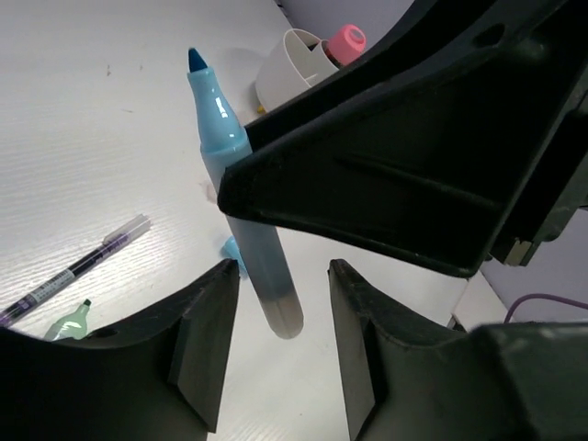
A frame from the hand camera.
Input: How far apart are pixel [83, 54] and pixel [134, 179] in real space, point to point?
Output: ~0.159m.
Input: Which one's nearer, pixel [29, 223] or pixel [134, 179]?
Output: Pixel [29, 223].
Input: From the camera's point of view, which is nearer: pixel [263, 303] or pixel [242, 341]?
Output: Pixel [263, 303].
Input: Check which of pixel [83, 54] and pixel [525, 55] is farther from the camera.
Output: Pixel [83, 54].
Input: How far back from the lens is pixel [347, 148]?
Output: ~0.095m.
